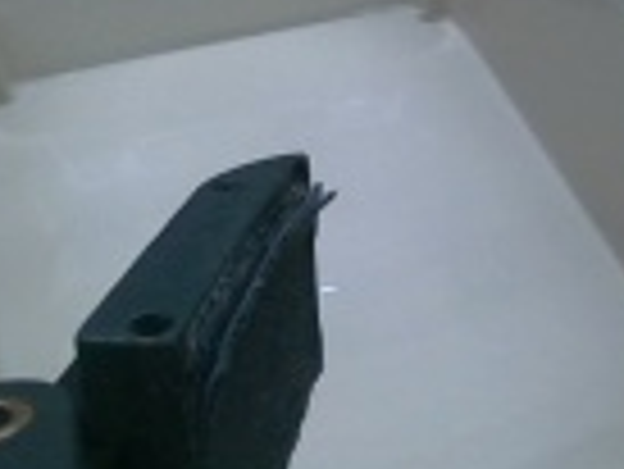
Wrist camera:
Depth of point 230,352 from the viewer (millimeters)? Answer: about 78mm
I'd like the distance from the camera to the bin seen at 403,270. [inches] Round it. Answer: about 12in
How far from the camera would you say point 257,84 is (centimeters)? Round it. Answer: about 35cm
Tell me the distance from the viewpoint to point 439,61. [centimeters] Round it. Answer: about 36cm
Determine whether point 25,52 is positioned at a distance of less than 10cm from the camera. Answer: no
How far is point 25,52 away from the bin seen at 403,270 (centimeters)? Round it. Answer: about 15cm
